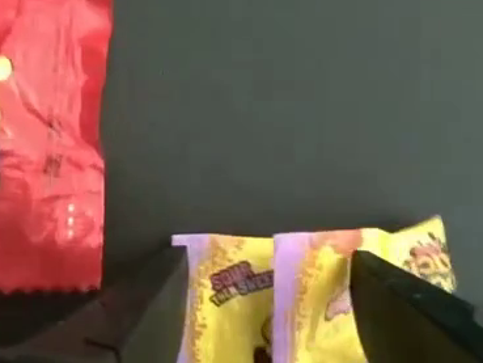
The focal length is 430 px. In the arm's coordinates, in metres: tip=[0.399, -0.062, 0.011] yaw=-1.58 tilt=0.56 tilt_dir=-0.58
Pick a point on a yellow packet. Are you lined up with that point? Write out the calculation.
Yellow packet: at (317, 328)
Where the gripper would land: (274, 262)
Gap right in the image ≈ 0.011 m
Gap up in the image ≈ -0.018 m
Image right, in the arm's axes = (cos(yaw), sin(yaw)) = (cos(-1.58), sin(-1.58)) = (-0.009, -1.000)
Image up, in the arm's axes = (-sin(yaw), cos(yaw)) = (1.000, -0.009)
Move = gap right · image right + gap up · image up = 0.011 · (-0.009, -1.000) + (-0.018) · (1.000, -0.009) = (-0.018, -0.011) m
Goal = tip + move = (0.399, -0.062) + (-0.018, -0.011) = (0.381, -0.073) m
Distance to move = √((-0.018)² + (-0.011)²) = 0.021 m
Lined up (within 0.02 m)? 0.021 ≥ 0.02, so no
